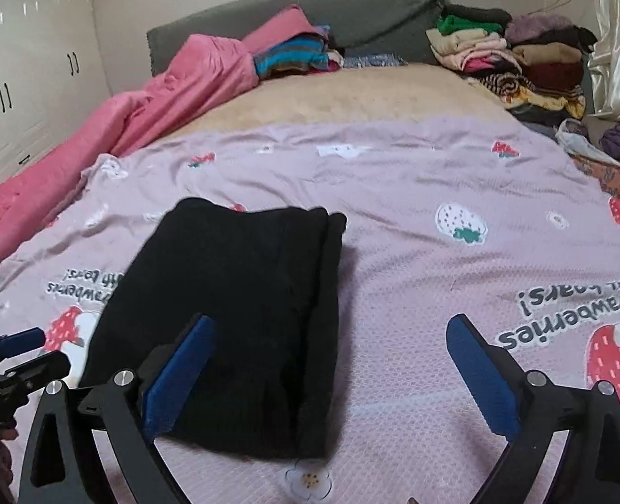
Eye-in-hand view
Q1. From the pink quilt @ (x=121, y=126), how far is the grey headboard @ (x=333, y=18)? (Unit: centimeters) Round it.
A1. about 144 cm

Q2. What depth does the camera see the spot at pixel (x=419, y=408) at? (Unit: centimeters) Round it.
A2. about 17 cm

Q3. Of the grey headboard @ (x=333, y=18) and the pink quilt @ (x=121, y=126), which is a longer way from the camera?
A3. the grey headboard

